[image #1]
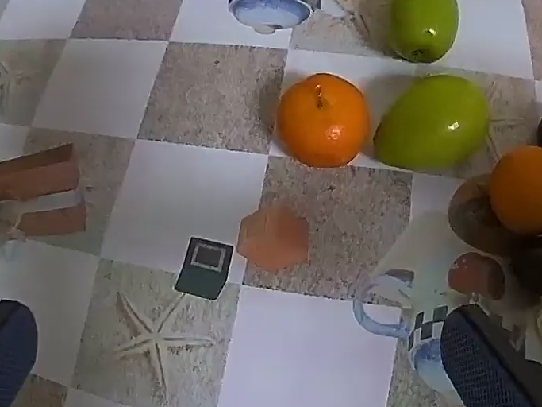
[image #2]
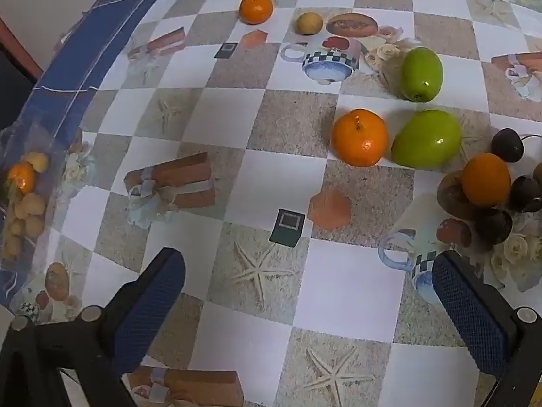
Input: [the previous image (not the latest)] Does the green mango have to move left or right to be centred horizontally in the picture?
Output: Left.
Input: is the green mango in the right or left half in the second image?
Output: Right.
